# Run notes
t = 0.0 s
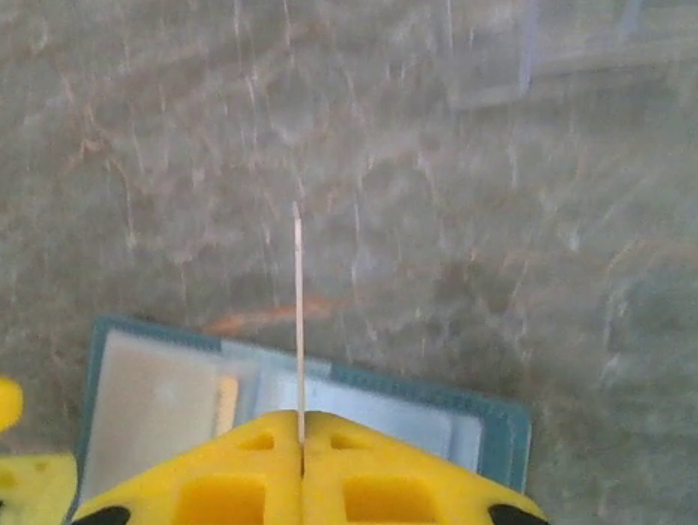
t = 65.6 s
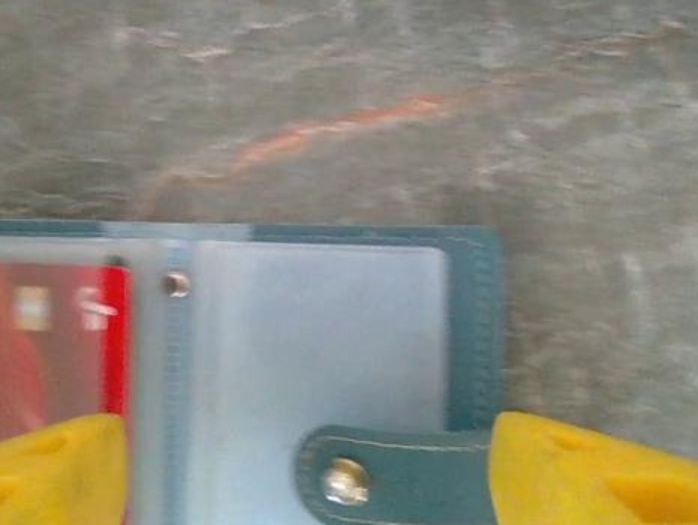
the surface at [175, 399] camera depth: 0.14 m
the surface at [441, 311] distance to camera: 0.13 m
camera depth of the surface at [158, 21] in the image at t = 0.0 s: 0.23 m
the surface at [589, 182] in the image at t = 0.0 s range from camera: 0.16 m
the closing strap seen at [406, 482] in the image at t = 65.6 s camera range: 0.12 m
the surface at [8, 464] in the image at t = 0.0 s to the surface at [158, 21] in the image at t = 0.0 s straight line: 0.17 m
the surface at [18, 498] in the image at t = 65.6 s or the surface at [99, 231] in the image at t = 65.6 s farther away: The surface at [99, 231] in the image at t = 65.6 s
